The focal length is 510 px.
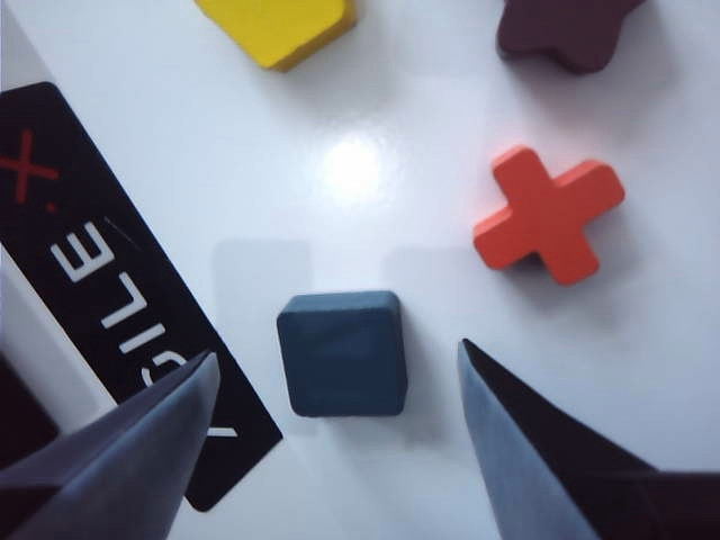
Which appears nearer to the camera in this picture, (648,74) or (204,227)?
(648,74)

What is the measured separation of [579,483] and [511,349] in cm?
8.1

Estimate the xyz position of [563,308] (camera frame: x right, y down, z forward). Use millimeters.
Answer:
(52, 11, 136)

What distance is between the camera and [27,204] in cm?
19.5

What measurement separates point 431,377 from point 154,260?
0.115 metres

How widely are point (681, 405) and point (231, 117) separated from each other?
0.143m

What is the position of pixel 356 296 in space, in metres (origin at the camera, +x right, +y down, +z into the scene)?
(-0.003, 0.008, 0.140)

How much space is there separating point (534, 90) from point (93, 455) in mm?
114

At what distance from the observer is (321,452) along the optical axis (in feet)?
0.538

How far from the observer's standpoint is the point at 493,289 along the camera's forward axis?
0.137 m

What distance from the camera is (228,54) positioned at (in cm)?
13.0

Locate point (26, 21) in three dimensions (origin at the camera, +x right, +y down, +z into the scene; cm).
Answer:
(-9.0, -6.5, 13.5)

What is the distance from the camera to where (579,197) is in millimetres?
115

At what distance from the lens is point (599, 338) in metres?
0.137

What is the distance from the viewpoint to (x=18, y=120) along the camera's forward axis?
186 mm

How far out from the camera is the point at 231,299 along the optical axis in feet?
0.497

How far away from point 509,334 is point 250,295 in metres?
0.075

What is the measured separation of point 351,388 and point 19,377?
0.551ft

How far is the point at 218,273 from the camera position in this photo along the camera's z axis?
0.491 feet

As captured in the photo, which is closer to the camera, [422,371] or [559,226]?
[559,226]
